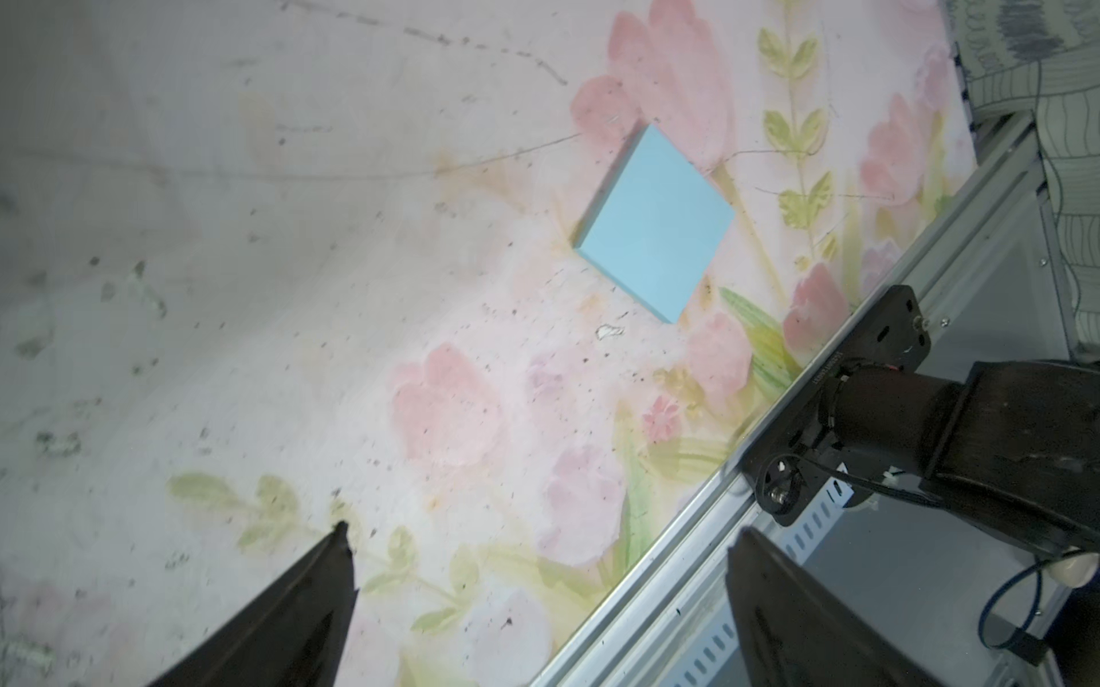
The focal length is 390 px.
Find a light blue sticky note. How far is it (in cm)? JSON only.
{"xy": [659, 218], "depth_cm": 22.2}
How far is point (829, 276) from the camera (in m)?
0.290
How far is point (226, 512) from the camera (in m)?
0.177
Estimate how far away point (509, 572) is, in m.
0.231
